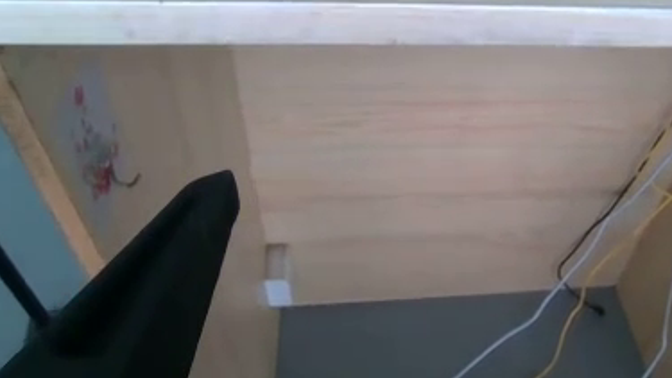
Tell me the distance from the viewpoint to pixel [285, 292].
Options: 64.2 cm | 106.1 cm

106.1 cm

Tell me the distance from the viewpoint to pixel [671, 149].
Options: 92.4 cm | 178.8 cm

92.4 cm

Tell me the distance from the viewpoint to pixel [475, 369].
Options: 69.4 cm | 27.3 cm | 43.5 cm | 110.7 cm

110.7 cm

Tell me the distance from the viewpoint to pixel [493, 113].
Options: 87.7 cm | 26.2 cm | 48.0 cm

87.7 cm

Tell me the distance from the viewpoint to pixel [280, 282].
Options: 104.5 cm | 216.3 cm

104.5 cm

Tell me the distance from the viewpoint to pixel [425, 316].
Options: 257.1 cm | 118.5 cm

118.5 cm

